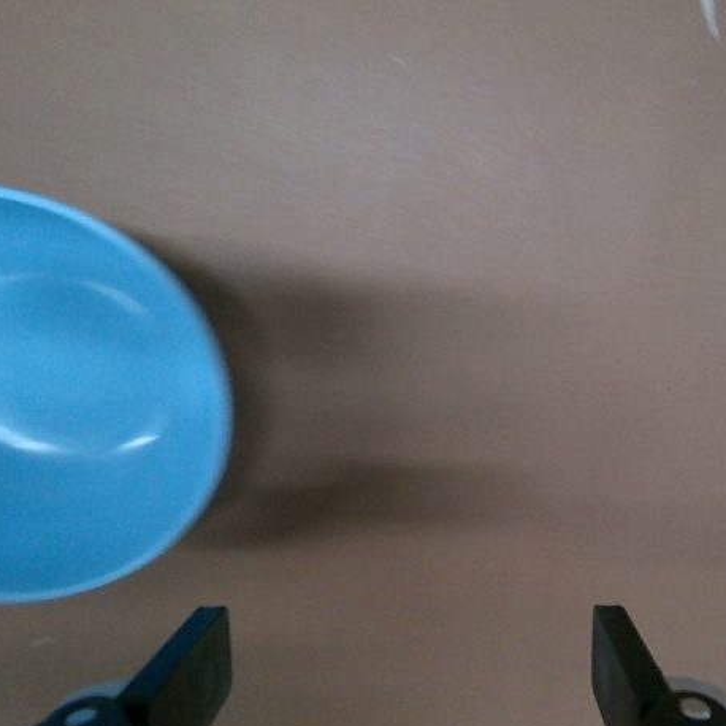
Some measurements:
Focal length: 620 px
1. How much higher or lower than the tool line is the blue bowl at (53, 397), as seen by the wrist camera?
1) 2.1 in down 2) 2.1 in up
2
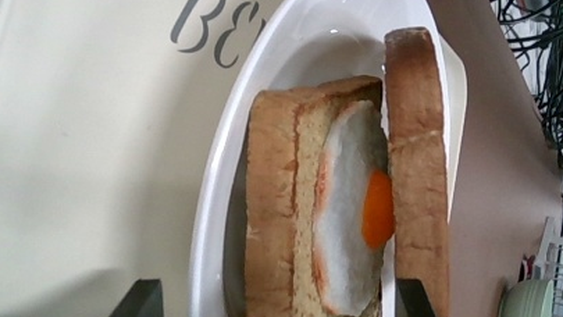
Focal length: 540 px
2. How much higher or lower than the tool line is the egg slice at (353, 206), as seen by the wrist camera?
0.7 in up.
